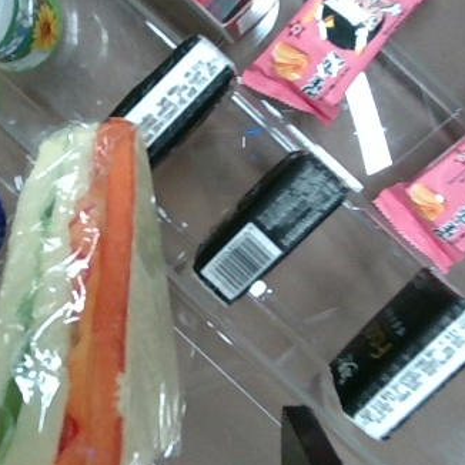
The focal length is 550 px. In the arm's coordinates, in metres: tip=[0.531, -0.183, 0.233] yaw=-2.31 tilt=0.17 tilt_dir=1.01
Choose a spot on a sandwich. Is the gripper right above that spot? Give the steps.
Sandwich: pixel (83, 323)
Where the gripper would land: (125, 411)
Offset right in the picture ~ -0.015 m
Offset up in the picture ~ 0.022 m
Picture right, in the arm's axes = (cos(yaw), sin(yaw)) = (cos(-2.31), sin(-2.31)) = (-0.674, -0.739)
Picture up, in the arm's axes = (-sin(yaw), cos(yaw)) = (0.739, -0.674)
Move = offset right * picture right + offset up * picture up = -0.015 * (-0.674, -0.739) + 0.022 * (0.739, -0.674) = (0.026, -0.004) m
Target = tip + move = (0.531, -0.183) + (0.026, -0.004) = (0.557, -0.187) m
Length of the move = sqrt(0.026**2 + (-0.004)**2) = 0.026 m
Lined up (within 0.02 m)? 0.026 >= 0.02, so no
